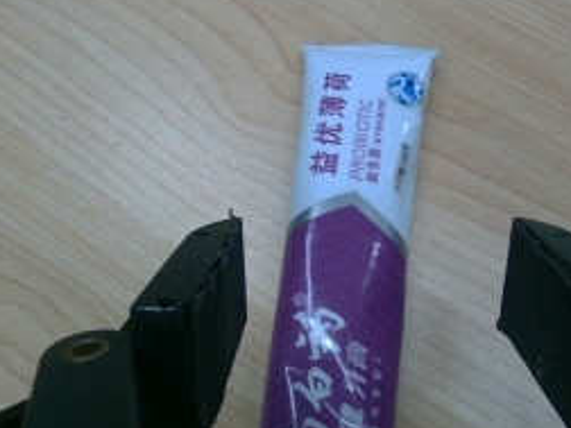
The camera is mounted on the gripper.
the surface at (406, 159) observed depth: 143 mm.
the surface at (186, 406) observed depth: 71 mm.
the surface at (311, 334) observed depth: 126 mm.
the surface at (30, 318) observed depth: 154 mm.
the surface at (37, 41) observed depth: 189 mm.
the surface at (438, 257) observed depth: 148 mm.
